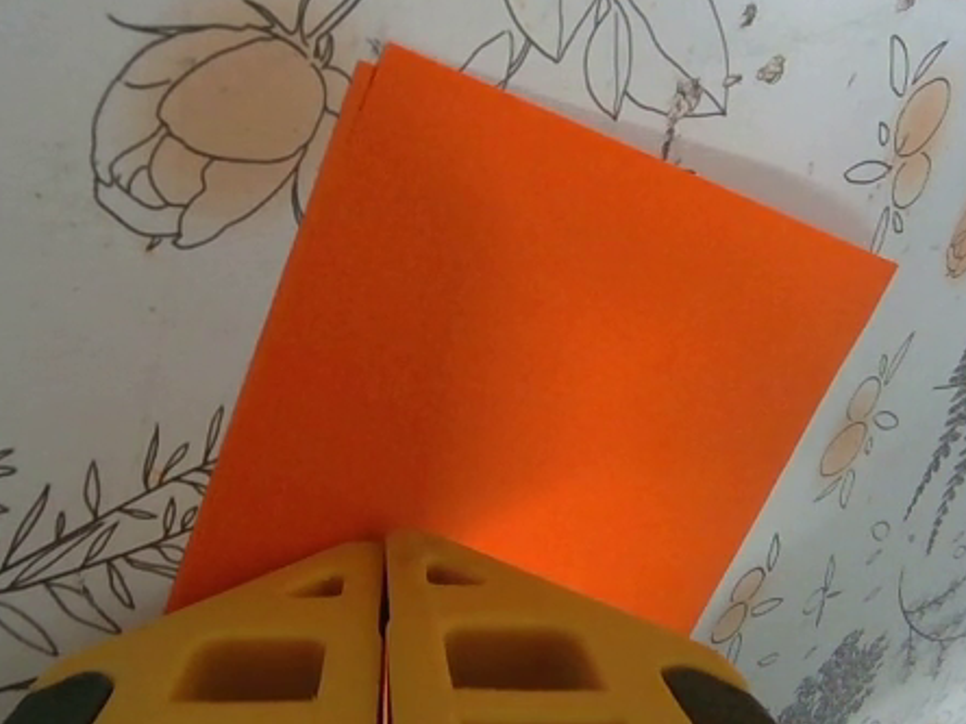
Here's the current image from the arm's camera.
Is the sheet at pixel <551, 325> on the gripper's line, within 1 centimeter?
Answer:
no
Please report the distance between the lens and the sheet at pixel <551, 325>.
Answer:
~9.1 centimeters
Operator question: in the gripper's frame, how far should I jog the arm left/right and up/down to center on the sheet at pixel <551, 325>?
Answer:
right: 1.7 centimeters / up: 2.6 centimeters
